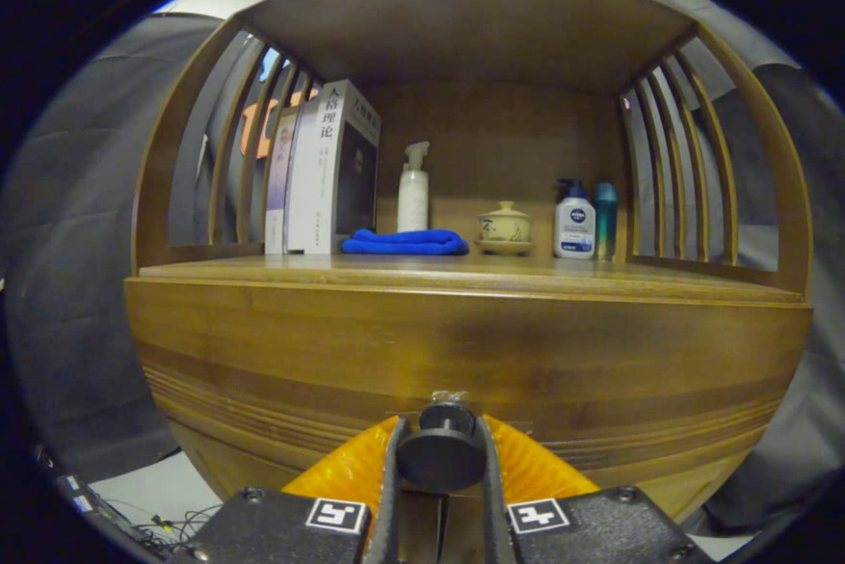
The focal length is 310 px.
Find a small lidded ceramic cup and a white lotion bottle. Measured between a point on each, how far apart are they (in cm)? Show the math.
Small lidded ceramic cup: pixel (504, 227), depth: about 39.0 cm
White lotion bottle: pixel (574, 219), depth: about 41.4 cm
Difference across the image: about 11.5 cm
Depth difference = 41.4 - 39.0 = 2.4 cm
Total distance = sqrt(difference across the image^2 + depth difference^2) = sqrt(11.5^2 + 2.4^2) = 11.7 cm
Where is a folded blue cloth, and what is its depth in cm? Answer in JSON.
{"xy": [404, 242], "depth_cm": 34.1}
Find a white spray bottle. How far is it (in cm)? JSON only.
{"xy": [411, 188], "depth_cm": 42.3}
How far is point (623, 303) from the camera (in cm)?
12.9
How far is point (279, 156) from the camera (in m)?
0.32
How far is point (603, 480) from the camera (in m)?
0.14
